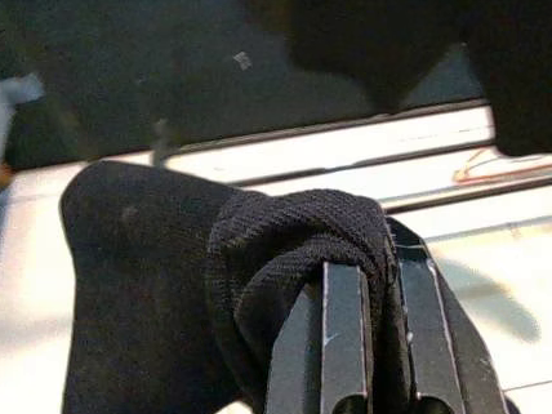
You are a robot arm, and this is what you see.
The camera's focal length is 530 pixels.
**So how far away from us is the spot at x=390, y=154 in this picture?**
109.0 centimetres

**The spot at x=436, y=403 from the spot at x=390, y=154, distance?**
105.9 centimetres

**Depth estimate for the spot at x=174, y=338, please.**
13.5 centimetres

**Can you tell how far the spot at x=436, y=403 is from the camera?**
6.3 centimetres

